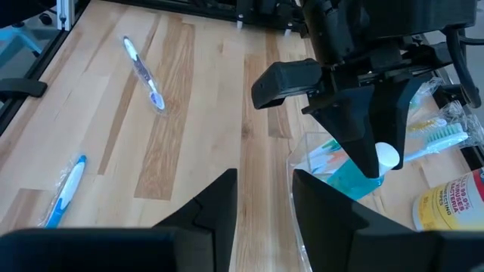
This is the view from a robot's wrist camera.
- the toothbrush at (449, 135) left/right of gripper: Right.
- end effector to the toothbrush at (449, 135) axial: 3.8 inches.
